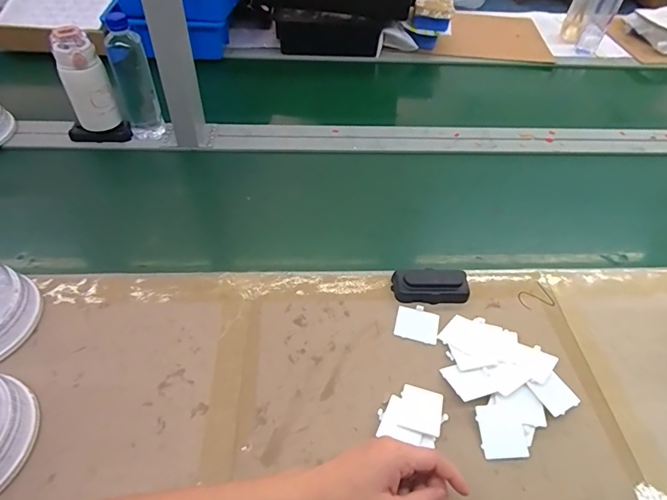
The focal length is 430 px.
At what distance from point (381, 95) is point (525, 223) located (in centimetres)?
59.6

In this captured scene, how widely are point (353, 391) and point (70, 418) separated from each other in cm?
32.1

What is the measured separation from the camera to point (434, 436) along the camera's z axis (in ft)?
1.561

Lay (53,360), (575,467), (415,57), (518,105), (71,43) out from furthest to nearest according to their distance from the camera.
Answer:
(518,105) > (415,57) > (71,43) > (53,360) > (575,467)

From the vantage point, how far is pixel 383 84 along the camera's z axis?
116.3 cm

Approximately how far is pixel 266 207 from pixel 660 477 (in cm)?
64.2

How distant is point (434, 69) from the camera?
119.8 cm

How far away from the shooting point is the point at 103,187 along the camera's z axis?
718 millimetres

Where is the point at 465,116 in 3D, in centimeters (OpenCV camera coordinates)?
(40.3, -40.9, 131.0)

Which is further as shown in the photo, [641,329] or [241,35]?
[241,35]

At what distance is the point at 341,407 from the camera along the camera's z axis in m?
0.501

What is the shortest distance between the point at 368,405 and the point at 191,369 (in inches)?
8.56

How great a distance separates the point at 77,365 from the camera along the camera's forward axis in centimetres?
51.5

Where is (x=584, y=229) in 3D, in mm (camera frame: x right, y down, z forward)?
(458, -37, 781)

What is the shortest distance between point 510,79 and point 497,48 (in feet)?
0.310

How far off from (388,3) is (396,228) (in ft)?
2.075

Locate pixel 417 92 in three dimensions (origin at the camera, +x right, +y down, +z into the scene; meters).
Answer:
(0.243, -0.457, 1.241)

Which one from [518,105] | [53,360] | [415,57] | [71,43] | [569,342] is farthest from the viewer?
[518,105]

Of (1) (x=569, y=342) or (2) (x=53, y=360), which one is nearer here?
(2) (x=53, y=360)

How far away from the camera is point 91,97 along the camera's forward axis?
2.438 feet

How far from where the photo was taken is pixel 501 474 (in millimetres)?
464

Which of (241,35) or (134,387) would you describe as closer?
(134,387)

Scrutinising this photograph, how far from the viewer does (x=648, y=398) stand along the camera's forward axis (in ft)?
1.745
